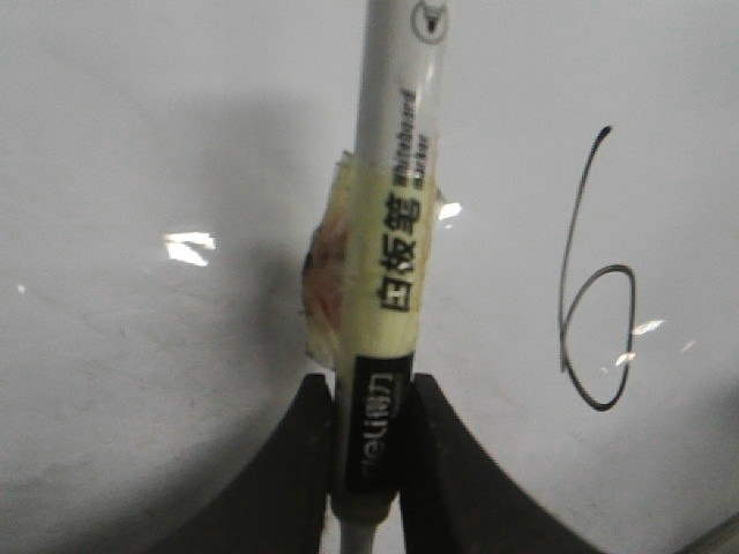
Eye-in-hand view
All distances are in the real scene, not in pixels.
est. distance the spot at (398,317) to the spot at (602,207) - 13 centimetres
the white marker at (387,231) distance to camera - 9 centimetres
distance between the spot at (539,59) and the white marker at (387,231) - 11 centimetres
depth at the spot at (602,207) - 19 centimetres
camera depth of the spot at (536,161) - 18 centimetres
